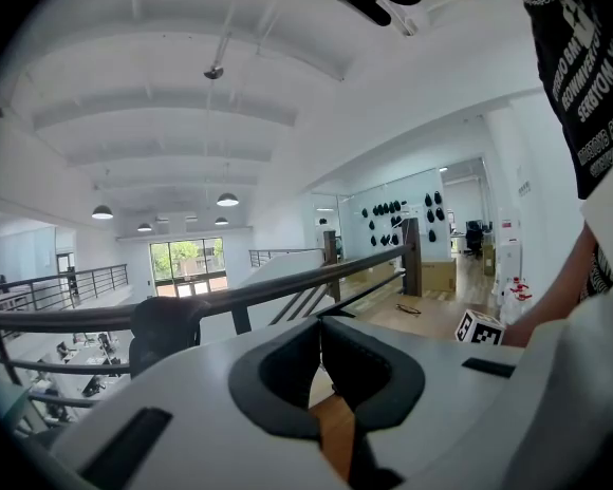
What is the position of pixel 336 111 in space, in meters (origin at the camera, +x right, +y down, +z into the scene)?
(0.429, -2.029, 1.955)

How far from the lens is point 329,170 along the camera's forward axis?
2.313 metres

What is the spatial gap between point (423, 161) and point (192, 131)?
464.7 cm

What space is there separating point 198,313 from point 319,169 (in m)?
2.638

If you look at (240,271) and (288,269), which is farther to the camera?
(240,271)

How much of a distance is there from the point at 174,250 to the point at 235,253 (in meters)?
2.315

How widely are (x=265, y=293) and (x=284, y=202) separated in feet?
12.061

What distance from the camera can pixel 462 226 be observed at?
433.4 cm

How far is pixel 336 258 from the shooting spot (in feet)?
8.652

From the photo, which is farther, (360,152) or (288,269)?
(288,269)

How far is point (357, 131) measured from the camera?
1.762 meters

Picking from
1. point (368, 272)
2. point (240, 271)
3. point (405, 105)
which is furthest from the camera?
point (240, 271)

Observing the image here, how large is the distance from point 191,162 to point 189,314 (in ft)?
15.410

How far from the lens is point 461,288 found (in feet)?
6.853

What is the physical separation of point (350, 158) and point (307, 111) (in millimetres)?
1589

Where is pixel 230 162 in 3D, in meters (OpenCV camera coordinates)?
(-2.080, -2.235, 3.855)

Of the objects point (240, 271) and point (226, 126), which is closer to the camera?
point (226, 126)

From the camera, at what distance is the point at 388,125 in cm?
141.1

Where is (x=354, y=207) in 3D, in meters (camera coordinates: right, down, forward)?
(1.347, -1.057, 4.289)

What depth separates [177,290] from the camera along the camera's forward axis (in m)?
5.075

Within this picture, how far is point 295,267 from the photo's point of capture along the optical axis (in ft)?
7.839

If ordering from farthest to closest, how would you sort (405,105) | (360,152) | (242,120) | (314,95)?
(242,120)
(314,95)
(360,152)
(405,105)

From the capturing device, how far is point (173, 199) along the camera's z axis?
178.42 inches
